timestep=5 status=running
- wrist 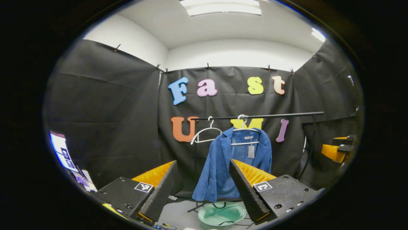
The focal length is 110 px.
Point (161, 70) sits 118.6 cm from the camera.
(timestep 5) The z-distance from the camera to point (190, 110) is 111.8 cm.
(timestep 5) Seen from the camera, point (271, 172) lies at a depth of 82.2 cm.
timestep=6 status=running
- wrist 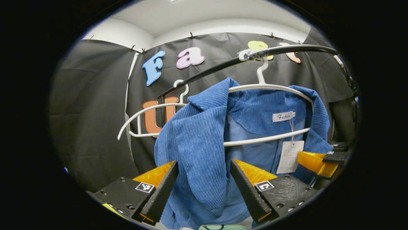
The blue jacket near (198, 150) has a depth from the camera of 10.9 cm.
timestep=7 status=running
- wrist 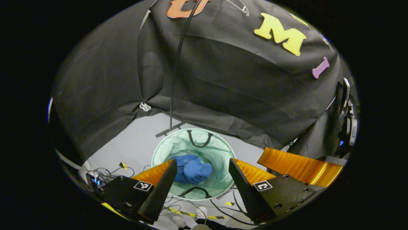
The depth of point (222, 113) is 92.2 cm.
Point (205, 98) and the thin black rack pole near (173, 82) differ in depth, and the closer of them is the thin black rack pole near (173, 82).
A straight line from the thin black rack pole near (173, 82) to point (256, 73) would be 52.1 cm long.
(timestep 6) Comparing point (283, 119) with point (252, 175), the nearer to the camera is point (252, 175).
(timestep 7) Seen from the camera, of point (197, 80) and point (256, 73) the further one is point (197, 80).
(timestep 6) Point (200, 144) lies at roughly 11.1 cm from the camera.
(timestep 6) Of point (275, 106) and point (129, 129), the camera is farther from point (129, 129).
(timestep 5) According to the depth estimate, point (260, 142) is 54.6 cm from the camera.
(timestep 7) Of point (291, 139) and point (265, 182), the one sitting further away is point (291, 139).
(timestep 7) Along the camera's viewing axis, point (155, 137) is 80.9 cm out.
